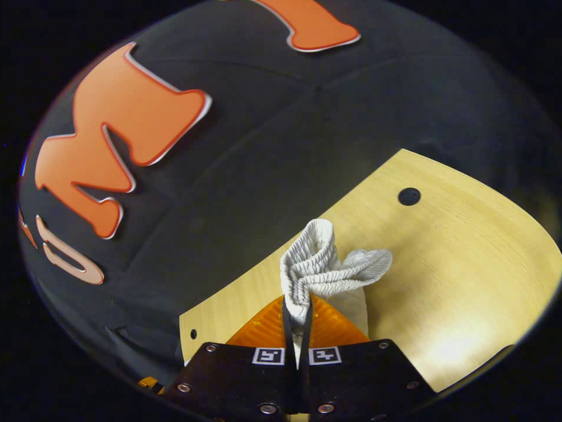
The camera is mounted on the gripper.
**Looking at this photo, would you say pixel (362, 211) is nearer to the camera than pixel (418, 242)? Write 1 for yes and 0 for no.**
0

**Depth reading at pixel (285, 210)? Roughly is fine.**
43 centimeters.

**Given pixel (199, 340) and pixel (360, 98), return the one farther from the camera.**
Pixel (199, 340) is farther.

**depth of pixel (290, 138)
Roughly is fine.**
32 centimeters from the camera.

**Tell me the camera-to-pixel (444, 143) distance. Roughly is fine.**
It's about 40 centimeters away.

